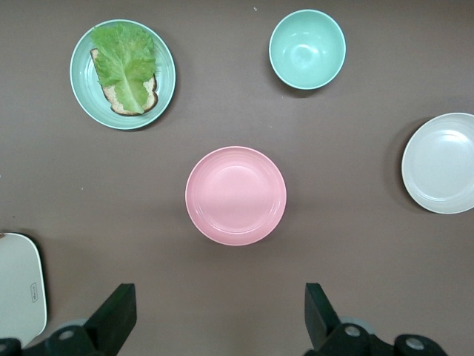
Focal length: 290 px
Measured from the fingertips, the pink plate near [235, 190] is 42.0 centimetres away.
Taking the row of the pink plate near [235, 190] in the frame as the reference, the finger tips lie below it.
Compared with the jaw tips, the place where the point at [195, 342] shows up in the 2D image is lower.
